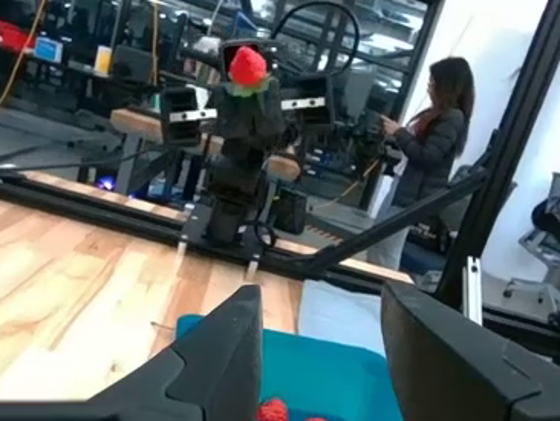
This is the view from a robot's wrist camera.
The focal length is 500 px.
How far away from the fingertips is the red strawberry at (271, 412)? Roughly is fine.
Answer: Around 0.30 metres.
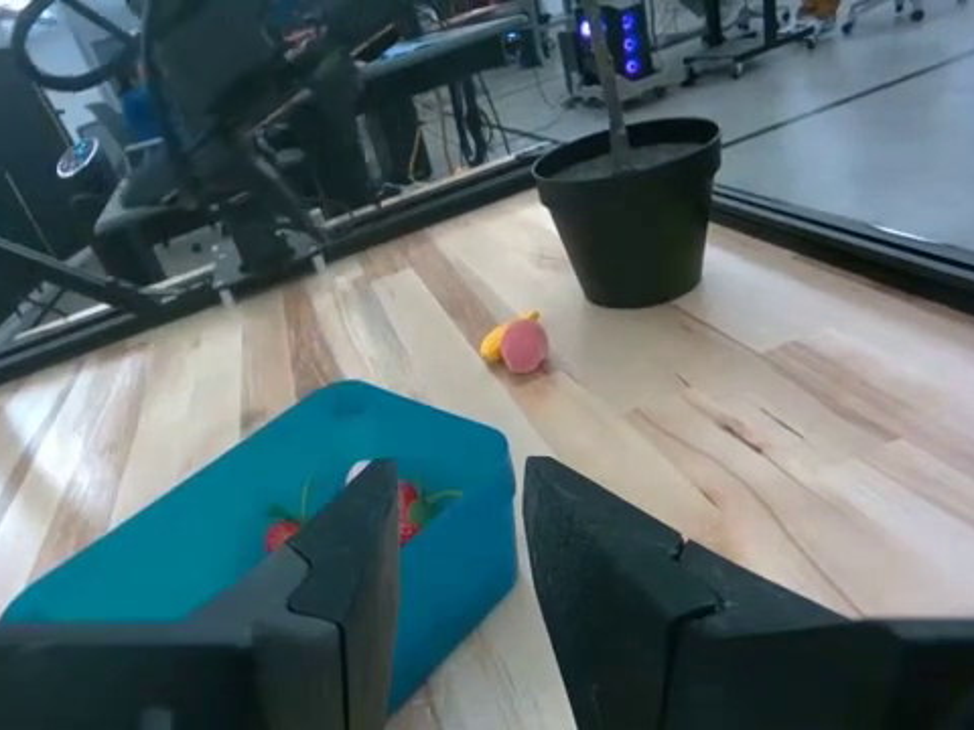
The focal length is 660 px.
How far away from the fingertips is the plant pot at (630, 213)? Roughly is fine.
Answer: Around 0.35 metres.
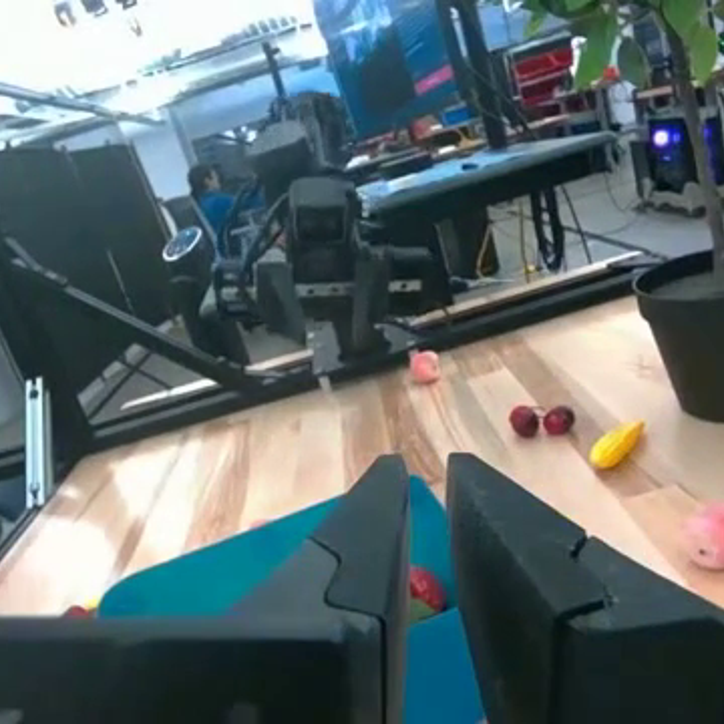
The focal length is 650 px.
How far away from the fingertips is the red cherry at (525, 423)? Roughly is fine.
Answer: Around 0.42 metres.
